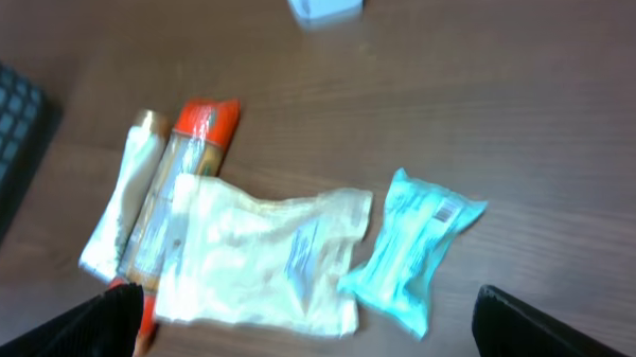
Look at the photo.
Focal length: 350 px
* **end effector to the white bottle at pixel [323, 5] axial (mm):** 409
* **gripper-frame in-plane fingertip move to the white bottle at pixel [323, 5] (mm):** right: 20 and up: 89
